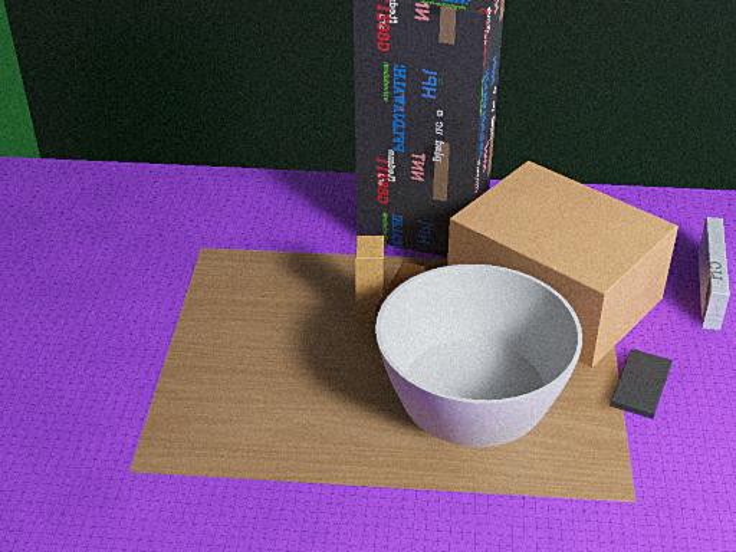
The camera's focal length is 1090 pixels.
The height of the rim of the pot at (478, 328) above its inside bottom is 61 mm.
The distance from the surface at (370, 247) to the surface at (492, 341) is 122 mm.
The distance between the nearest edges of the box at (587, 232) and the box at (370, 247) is 54 mm.
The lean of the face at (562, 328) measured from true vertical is 14 degrees.
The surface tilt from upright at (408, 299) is 12 degrees.
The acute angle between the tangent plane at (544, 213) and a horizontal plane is 0 degrees.
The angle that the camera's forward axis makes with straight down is 50 degrees.
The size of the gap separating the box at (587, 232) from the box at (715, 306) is 31 mm.
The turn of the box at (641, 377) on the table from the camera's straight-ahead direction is 25 degrees.
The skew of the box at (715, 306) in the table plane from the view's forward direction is 11 degrees.
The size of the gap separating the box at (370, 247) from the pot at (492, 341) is 32 mm.
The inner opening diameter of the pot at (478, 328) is 142 mm.
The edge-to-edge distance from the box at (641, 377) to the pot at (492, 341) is 42 mm.
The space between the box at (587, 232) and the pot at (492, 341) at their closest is 6 mm.
